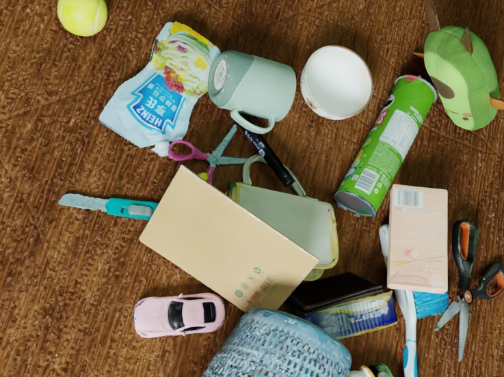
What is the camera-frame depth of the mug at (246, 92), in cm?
89.4
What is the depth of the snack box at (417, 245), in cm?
92.0
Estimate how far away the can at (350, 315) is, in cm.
89.3
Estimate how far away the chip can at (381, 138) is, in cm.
97.2
